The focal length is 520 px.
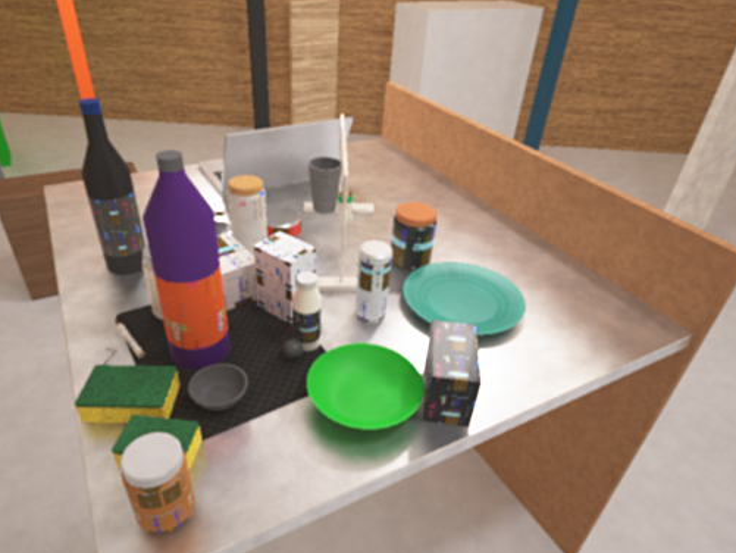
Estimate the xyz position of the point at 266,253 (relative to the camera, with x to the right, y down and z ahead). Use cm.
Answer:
(-15.9, -3.6, 80.8)

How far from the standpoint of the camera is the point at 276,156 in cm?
119.1

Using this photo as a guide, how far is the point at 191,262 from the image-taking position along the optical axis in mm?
654

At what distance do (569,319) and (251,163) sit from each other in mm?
743

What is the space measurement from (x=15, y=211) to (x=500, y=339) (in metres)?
1.802

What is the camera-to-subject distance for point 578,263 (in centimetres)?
107.5

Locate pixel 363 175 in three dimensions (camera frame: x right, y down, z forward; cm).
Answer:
(-1.3, -26.5, 137.7)

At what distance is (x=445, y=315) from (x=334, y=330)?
0.644 feet

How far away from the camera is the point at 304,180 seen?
1317mm

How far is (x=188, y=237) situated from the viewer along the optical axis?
0.635m

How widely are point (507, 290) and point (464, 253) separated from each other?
154 mm

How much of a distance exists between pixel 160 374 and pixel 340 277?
363 mm

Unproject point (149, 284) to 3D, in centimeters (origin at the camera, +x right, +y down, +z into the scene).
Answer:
(-34.3, 1.3, 80.1)

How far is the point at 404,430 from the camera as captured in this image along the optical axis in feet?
2.264

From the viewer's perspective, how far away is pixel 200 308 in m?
0.697

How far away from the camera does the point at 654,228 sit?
927 millimetres

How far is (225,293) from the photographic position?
2.792 ft

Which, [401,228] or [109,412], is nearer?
[109,412]

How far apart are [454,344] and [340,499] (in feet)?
0.821
